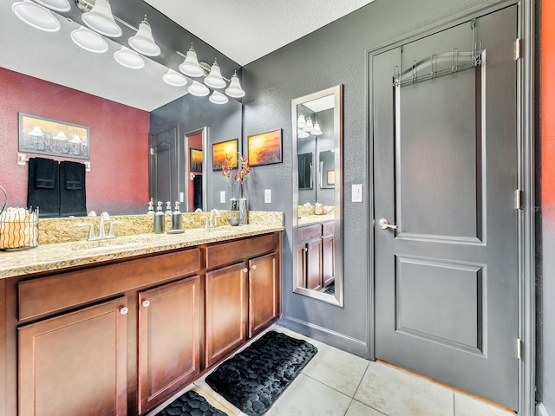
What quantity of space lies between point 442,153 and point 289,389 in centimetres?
171

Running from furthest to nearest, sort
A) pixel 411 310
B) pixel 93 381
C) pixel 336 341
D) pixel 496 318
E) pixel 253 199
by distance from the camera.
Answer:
pixel 253 199
pixel 336 341
pixel 411 310
pixel 496 318
pixel 93 381

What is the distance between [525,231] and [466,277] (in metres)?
0.38

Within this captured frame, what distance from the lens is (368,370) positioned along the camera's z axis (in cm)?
161

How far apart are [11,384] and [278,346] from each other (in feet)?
4.80

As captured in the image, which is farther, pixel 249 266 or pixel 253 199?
pixel 253 199

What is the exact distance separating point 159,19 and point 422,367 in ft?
9.86

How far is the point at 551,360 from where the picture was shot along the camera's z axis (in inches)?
43.3

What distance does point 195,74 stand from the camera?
193cm

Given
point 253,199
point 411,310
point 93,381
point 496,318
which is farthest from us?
point 253,199

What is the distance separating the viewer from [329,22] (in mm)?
1869

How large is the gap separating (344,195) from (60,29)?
2030 millimetres

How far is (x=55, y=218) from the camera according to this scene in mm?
1335

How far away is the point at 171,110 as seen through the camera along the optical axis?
190 cm

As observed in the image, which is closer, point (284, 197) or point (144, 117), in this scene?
point (144, 117)

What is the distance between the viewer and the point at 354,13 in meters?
1.76

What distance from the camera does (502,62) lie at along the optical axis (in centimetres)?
128

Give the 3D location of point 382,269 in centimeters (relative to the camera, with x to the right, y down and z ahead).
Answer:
(74, 43, 167)

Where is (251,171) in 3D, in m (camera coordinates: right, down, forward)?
(-0.27, -0.37, 2.39)

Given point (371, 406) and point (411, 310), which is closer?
point (371, 406)

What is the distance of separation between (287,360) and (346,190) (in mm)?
1305

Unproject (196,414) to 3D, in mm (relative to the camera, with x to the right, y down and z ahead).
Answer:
(-430, 1096, 1263)

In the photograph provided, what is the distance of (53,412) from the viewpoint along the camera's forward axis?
94cm
